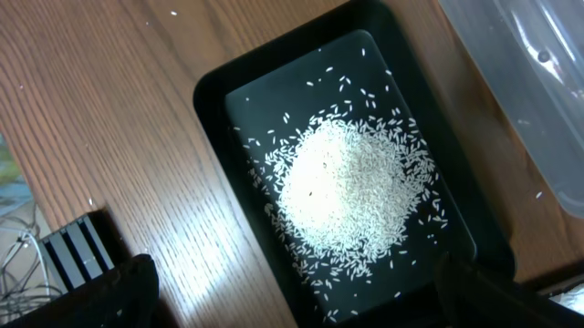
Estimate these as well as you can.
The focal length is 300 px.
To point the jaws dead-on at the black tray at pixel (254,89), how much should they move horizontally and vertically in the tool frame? 3.9 cm left and 1.1 cm up.
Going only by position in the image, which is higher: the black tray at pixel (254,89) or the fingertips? The black tray at pixel (254,89).
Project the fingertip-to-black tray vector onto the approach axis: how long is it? 21.9 cm.
